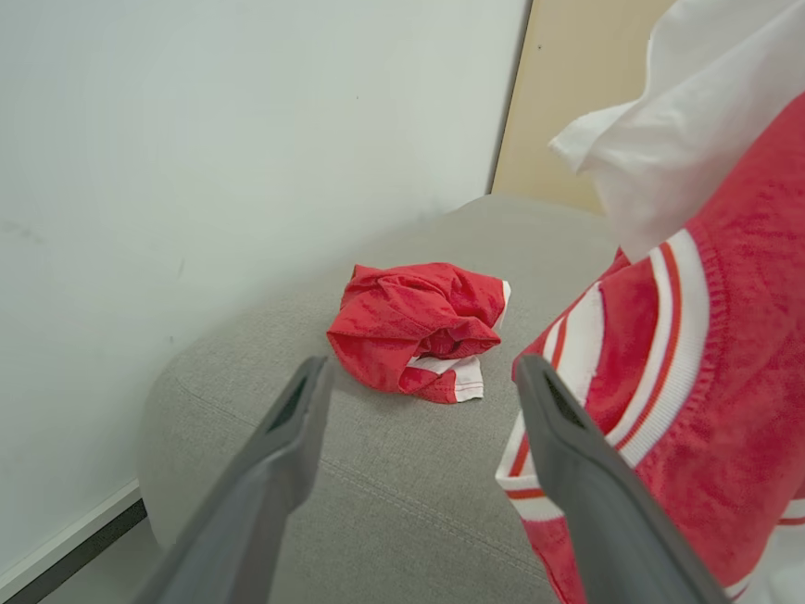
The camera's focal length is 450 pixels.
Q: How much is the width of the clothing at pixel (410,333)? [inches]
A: It measures about 5.7 in.
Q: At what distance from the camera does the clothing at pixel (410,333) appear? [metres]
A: About 0.380 m.
